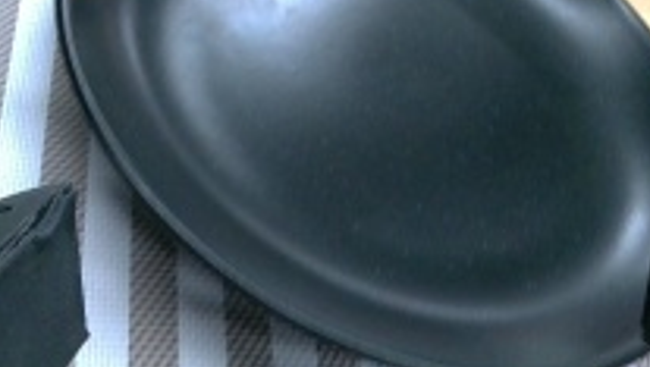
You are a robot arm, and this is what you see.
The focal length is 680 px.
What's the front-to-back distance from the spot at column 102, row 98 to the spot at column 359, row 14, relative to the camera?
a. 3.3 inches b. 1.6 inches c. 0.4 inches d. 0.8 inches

a

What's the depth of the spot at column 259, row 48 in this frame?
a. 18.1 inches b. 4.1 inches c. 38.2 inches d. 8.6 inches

d

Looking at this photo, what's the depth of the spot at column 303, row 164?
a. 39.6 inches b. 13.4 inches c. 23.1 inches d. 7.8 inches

d

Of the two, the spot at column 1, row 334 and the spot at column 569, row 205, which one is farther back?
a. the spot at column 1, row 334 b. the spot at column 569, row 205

b

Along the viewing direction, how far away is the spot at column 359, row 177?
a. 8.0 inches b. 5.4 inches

a

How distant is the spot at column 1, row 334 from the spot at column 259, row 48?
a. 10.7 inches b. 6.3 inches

b

